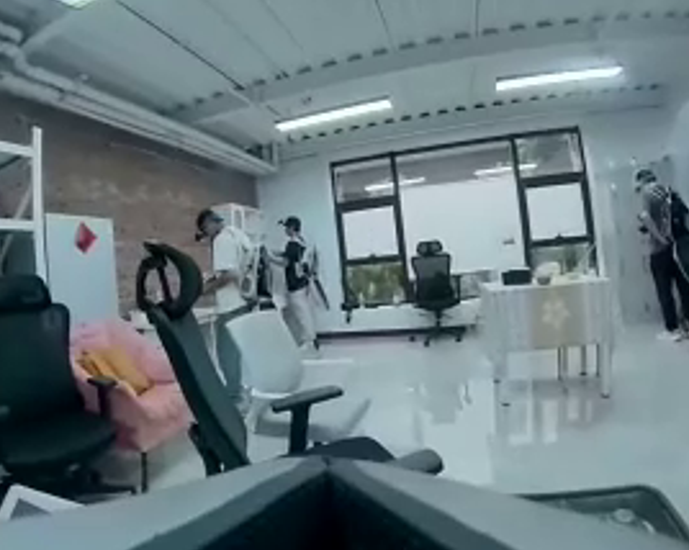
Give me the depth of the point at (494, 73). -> ~297.2 cm
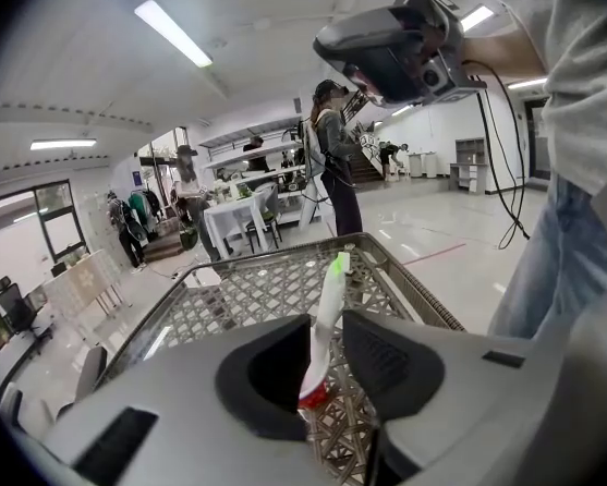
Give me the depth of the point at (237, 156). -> ~234.2 cm
